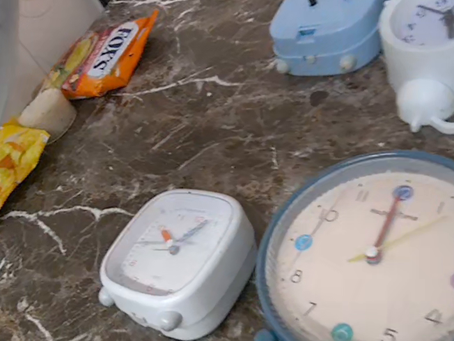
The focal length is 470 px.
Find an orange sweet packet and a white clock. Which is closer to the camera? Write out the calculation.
Orange sweet packet: at (96, 67), depth ≈ 56.9 cm
White clock: at (175, 270), depth ≈ 30.0 cm
Comparison: 30.0 < 56.9
Closer: white clock
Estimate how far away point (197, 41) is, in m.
0.537
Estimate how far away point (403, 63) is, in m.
0.306
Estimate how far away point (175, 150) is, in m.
0.438
